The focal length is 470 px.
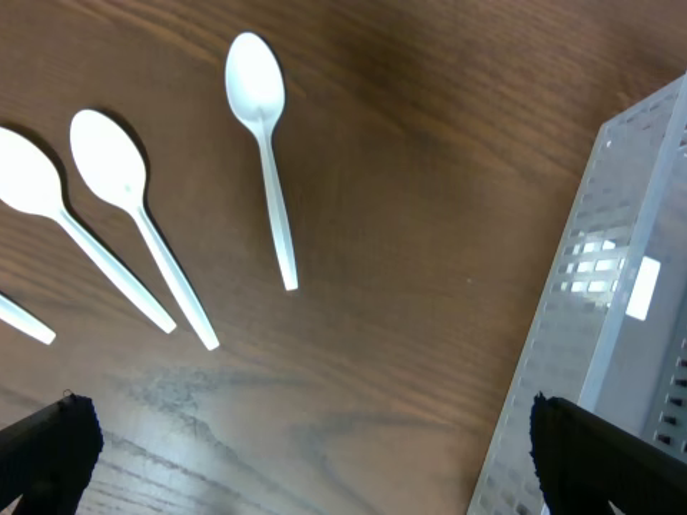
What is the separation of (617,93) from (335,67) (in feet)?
0.703

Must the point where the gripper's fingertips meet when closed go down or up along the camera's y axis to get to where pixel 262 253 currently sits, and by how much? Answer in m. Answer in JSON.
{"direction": "up", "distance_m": 0.036}

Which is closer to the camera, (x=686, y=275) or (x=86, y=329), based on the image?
(x=86, y=329)

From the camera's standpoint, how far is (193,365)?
29.2cm

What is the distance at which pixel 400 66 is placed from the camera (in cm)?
33.0

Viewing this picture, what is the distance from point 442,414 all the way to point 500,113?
0.708ft

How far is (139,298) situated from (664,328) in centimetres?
36.9

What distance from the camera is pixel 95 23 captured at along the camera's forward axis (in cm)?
29.3

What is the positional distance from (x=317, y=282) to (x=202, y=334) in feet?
0.267

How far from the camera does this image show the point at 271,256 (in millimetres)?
305

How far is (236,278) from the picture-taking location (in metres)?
0.300

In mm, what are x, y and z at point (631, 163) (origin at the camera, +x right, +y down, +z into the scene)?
(177, -58, 299)

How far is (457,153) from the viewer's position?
33.4cm

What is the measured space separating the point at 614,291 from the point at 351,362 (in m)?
0.158

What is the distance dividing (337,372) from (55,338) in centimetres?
18.1

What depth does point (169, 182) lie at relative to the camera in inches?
11.64

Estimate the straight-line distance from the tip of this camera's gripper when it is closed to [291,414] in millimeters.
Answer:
219

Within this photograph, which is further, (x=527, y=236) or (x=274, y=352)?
(x=527, y=236)

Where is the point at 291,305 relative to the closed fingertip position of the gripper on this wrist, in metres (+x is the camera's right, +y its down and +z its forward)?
(-0.027, -0.002, 0.211)

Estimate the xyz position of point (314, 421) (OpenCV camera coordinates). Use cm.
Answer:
(-2.0, 10.7, 30.4)

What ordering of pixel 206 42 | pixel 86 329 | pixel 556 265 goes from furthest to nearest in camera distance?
1. pixel 556 265
2. pixel 206 42
3. pixel 86 329

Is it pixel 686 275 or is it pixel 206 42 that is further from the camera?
pixel 686 275

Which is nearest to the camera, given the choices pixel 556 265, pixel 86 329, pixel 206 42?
pixel 86 329

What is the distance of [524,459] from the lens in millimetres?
283

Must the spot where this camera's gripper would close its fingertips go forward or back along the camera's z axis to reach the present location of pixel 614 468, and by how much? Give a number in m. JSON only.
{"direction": "back", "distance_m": 0.022}

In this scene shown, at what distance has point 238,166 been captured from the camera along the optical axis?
305 millimetres

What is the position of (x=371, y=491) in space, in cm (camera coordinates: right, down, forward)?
(1.8, 15.5, 30.8)
